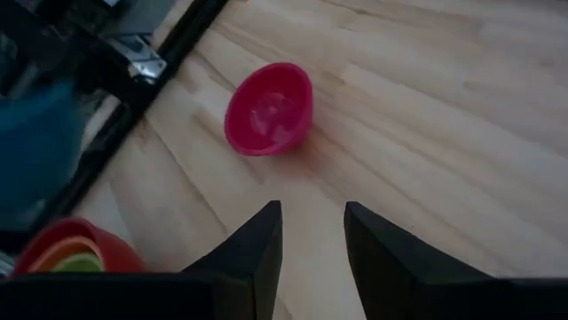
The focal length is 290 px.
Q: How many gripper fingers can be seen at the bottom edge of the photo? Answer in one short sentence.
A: Two gripper fingers can be seen.
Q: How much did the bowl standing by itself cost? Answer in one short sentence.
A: The photo doesn't show what the bowl cost, so I can't tell.
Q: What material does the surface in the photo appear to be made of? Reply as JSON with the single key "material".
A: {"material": "wood"}
Q: Given the point at (x=158, y=76) and the point at (x=232, y=83), return the one farther from the camera.
A: the point at (x=158, y=76)
Q: Find the distance between the point at (x=283, y=276) and the camera. (Unit: cm)
A: around 29.7 centimetres
Q: camera to the pink bowl located at (x=269, y=108) distance pls
(Unit: cm)
A: around 35.8 centimetres
